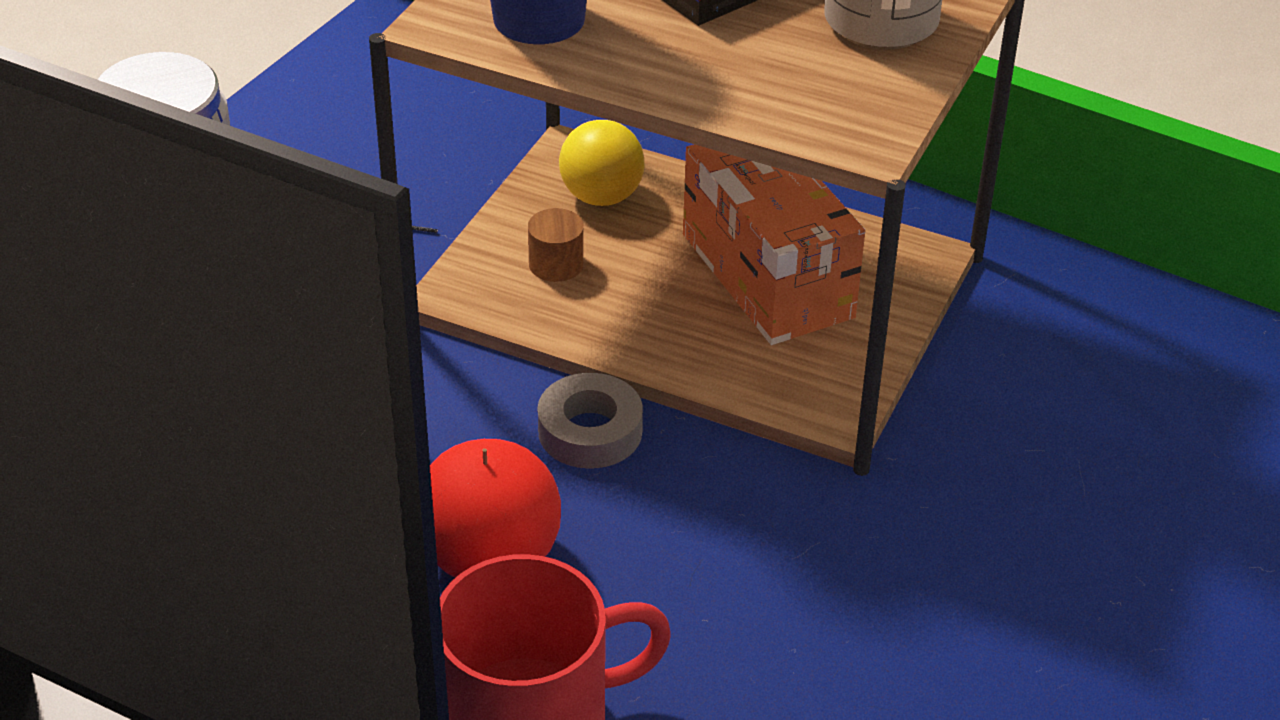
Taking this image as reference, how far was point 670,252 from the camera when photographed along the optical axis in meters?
1.365

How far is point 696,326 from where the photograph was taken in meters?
1.312

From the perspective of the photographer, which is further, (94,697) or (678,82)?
(678,82)

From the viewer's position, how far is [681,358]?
128.9 centimetres

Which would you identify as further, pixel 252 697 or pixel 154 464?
pixel 252 697

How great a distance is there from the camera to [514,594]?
3.566 feet

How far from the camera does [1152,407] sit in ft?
4.198

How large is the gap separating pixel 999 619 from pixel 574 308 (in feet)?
1.121

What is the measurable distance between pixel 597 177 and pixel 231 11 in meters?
1.958

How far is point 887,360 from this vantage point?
1291 millimetres

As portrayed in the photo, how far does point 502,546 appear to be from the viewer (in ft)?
3.676

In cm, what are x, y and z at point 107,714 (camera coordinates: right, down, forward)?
(-27.5, 18.3, 108.3)

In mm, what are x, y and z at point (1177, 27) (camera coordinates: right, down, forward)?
(818, -506, 3189)

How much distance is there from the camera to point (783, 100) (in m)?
1.147

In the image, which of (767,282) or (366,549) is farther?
(767,282)

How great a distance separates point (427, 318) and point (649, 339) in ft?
0.463

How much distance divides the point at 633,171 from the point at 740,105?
23.5cm
